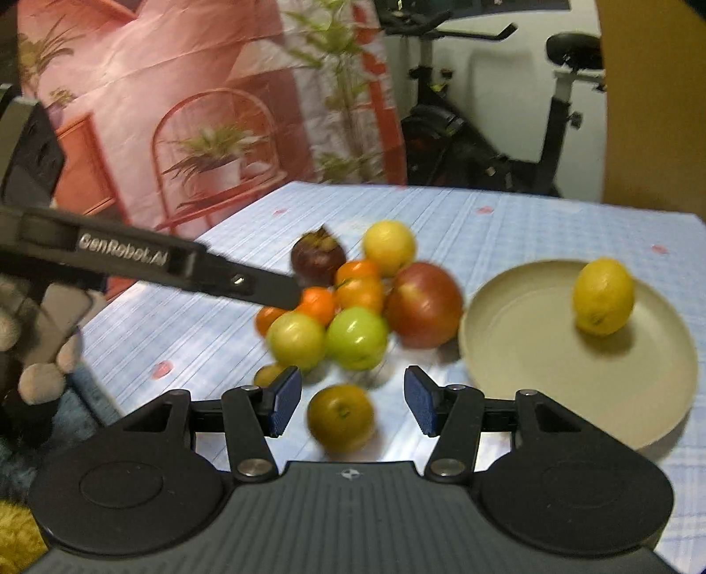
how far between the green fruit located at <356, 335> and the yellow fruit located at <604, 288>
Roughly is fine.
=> 19 centimetres
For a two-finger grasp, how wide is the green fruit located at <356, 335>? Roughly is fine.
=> 5 centimetres
